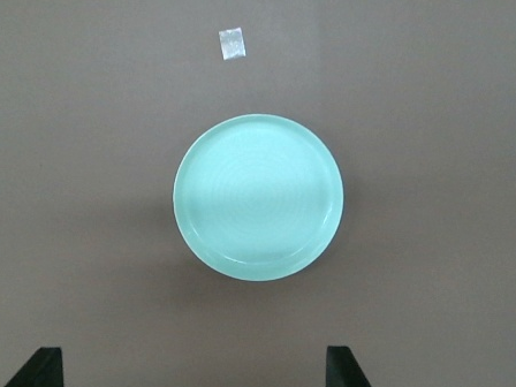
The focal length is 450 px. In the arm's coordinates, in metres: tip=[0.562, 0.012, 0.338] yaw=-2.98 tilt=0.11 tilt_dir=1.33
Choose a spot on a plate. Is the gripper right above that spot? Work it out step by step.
Plate: at (257, 183)
Going straight down, the gripper lands at: (227, 188)
Error right in the image ~ 0.033 m
Error up in the image ~ 0.004 m
Image right, in the arm's axes = (cos(yaw), sin(yaw)) = (cos(-2.98), sin(-2.98)) = (-0.987, -0.161)
Image up, in the arm's axes = (-sin(yaw), cos(yaw)) = (0.161, -0.987)
Move = error right * image right + error up * image up = 0.033 * (-0.987, -0.161) + 0.004 * (0.161, -0.987) = (-0.032, -0.009) m
Target = tip + move = (0.562, 0.012) + (-0.032, -0.009) = (0.530, 0.003) m
Length of the move = sqrt((-0.032)**2 + (-0.009)**2) = 0.033 m
Lined up (within 0.02 m)? 0.033 >= 0.02, so no
